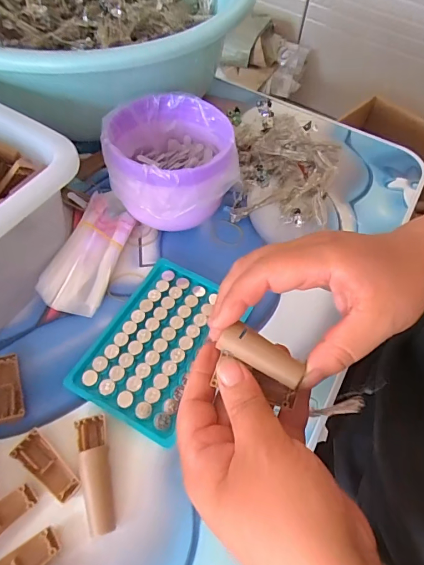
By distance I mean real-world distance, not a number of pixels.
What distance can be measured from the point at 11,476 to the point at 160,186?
0.23 m

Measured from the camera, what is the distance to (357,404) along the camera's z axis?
25.2cm

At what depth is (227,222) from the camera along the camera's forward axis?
0.39 m

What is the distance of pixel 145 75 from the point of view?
0.34 metres

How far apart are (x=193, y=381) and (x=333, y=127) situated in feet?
1.30

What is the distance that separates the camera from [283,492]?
0.560ft

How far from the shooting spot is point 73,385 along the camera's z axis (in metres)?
0.30

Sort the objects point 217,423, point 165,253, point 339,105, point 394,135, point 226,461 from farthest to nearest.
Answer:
1. point 339,105
2. point 394,135
3. point 165,253
4. point 217,423
5. point 226,461

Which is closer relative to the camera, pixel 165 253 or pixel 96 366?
pixel 96 366

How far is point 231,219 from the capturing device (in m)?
0.40

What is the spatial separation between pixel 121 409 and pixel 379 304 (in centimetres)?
19.0

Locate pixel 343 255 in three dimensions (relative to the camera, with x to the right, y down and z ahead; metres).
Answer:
(0.072, -0.015, 0.216)

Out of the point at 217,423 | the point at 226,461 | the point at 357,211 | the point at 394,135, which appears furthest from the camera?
the point at 394,135

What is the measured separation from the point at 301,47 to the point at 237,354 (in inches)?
40.13

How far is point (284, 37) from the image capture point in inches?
38.49

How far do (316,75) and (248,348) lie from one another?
102.6cm

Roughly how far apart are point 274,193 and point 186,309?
0.495 feet

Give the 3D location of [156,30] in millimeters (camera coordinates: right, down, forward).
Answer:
(-63, -287, 441)

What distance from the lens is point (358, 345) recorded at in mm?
217

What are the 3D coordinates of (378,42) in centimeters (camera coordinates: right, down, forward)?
(38.8, -56.1, 89.7)

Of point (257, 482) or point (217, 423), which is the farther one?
point (217, 423)

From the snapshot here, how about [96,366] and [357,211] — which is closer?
[96,366]

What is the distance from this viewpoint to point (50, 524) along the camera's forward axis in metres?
0.26
